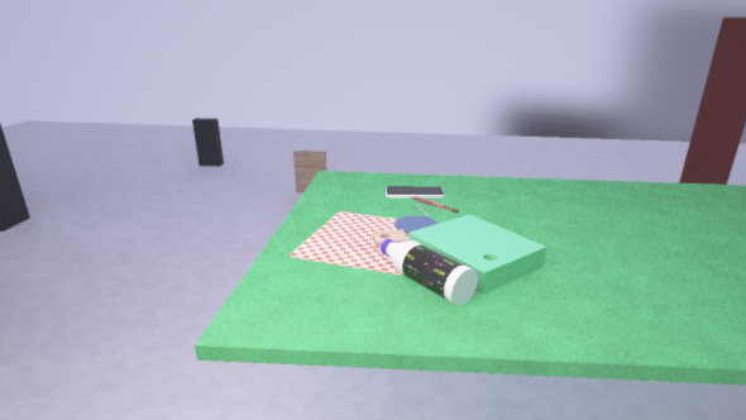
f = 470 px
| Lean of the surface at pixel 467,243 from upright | 90 deg |
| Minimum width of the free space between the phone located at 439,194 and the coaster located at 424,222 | 12.8 cm |
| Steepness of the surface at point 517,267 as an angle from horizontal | 89 deg |
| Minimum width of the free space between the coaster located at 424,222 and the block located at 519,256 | 4.5 cm |
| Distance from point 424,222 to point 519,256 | 27.8 cm |
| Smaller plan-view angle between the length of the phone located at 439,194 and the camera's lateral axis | 0 deg |
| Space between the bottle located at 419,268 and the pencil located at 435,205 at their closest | 27.6 cm |
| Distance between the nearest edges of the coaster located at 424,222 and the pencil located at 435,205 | 7.1 cm |
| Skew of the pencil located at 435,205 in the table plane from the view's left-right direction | 44 deg |
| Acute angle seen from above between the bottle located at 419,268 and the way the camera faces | 38 deg |
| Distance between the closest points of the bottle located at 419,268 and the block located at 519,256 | 1.4 cm |
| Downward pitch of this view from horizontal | 21 deg |
